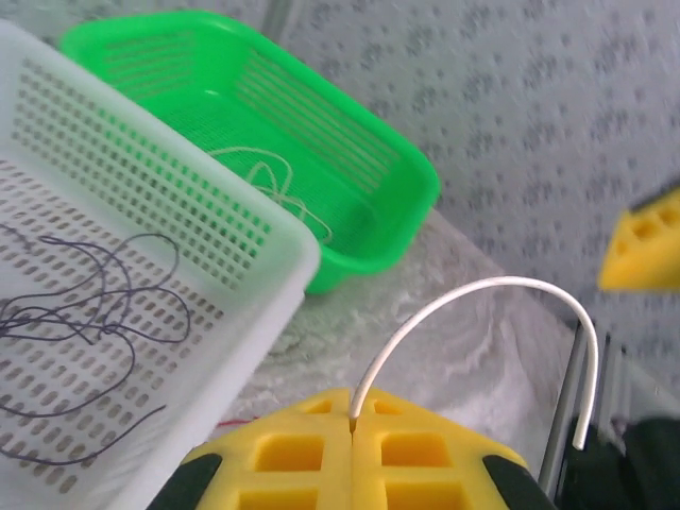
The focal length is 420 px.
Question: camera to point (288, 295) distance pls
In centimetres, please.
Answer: It's roughly 29 centimetres from the lens.

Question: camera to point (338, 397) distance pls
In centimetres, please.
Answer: It's roughly 8 centimetres from the lens.

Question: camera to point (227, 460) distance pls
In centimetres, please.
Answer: It's roughly 6 centimetres from the lens.

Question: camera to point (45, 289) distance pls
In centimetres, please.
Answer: It's roughly 32 centimetres from the lens.

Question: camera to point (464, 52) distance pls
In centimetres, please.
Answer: It's roughly 61 centimetres from the lens.

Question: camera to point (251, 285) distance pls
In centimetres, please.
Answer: It's roughly 37 centimetres from the lens.

